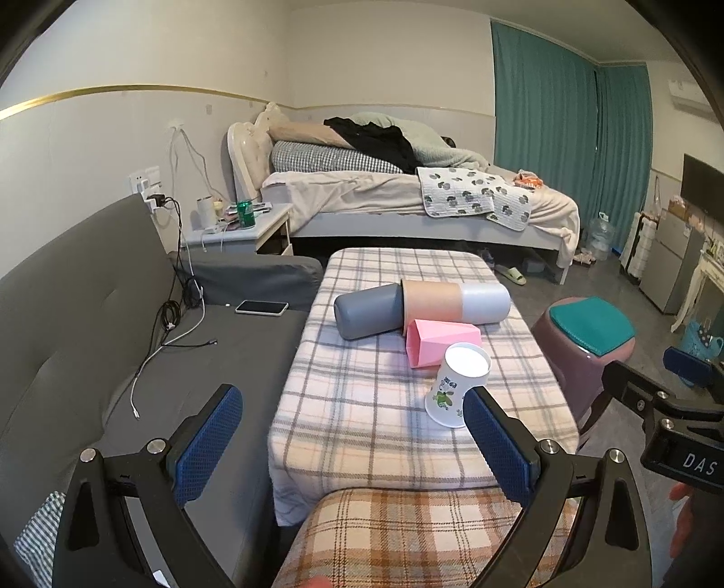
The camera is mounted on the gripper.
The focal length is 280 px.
Q1. distance camera pixel 229,513
(Unit: centimetres) A rough figure will do. Say it as you would aloud.
A1. thirty-five centimetres

Q2. Depth estimate for pixel 564,176, please. (Unit: centimetres) A rough figure will do. Say it as you would aloud.
A2. two hundred thirty-three centimetres

Q3. how far away is pixel 321,505 from pixel 229,513
(Unit: centimetres) A rough figure will do. Say it as you would aloud.
A3. twenty-seven centimetres

